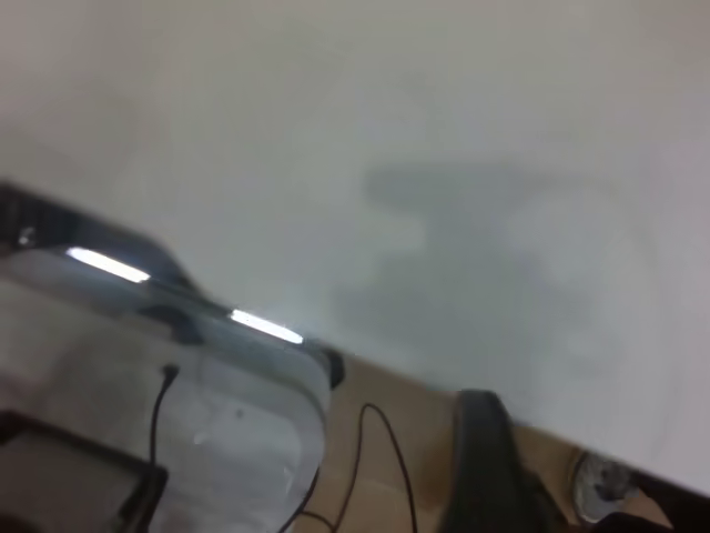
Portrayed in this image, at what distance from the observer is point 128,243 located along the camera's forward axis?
1.428 ft

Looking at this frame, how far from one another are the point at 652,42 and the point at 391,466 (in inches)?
34.96

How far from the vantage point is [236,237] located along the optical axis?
43.3 cm

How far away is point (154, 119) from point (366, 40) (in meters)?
0.141

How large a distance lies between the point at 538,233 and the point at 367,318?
121 mm

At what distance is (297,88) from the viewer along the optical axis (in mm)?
421

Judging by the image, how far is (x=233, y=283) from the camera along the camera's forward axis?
0.437 metres

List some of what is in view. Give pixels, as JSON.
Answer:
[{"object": "grey case", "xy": [223, 412]}]

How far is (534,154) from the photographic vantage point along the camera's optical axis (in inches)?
16.67

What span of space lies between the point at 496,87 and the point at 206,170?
0.616 ft

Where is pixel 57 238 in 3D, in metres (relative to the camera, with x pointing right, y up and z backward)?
(-0.187, 0.022, -0.437)

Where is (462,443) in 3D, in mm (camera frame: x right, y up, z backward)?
(18, -27, -105)

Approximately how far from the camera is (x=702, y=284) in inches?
16.99

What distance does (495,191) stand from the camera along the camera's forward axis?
1.399ft

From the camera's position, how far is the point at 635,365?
1.441ft
